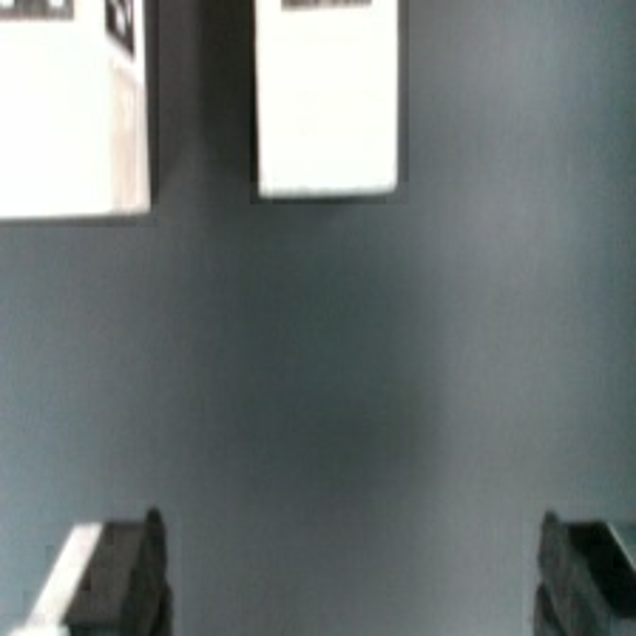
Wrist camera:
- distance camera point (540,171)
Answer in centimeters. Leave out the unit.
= 13.5
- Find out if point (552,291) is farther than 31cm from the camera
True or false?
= False
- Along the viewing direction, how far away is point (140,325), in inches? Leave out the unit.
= 5.1
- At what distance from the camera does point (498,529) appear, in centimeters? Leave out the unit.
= 14.1
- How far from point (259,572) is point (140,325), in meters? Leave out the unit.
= 0.054
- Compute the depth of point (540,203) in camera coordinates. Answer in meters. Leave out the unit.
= 0.136
